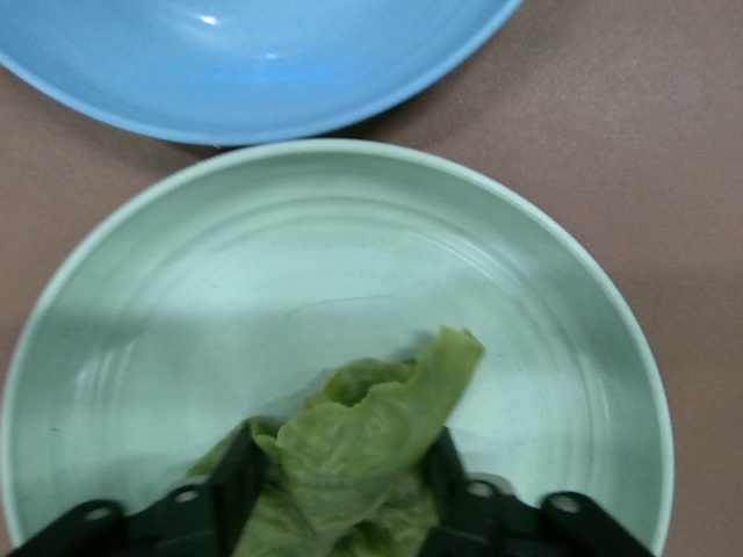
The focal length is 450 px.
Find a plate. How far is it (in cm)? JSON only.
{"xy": [282, 261], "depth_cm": 14.8}
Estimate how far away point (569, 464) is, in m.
0.149
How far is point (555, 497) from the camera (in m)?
0.106
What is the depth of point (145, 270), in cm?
13.9
